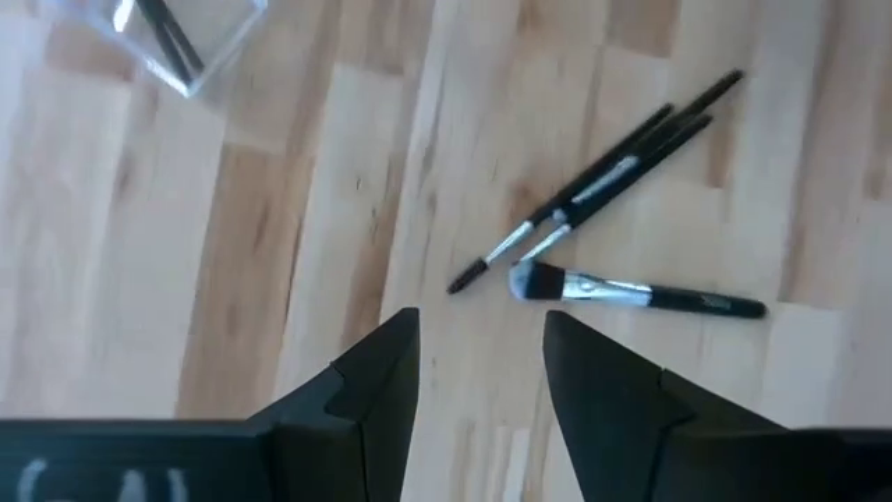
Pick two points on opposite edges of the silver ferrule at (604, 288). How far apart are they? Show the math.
Physical span ~ 4.7 cm
Edge pixels: (565, 285), (651, 293)
Span in pixels = sqrt((651 - 565)**2 + (293 - 285)**2) = 86 px
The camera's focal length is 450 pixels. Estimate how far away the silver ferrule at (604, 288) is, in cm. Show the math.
Distance from the camera = focal length * physical span / span in pixels = 450 * 4.7 / 86 = 24.6 cm
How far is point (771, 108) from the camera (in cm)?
25.5
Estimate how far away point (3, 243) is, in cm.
20.3
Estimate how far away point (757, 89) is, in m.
0.254
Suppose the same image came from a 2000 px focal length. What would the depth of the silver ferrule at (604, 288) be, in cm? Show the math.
Distance from the camera = focal length * physical span / span in pixels = 2000 * 4.7 / 86 = 109.3 cm
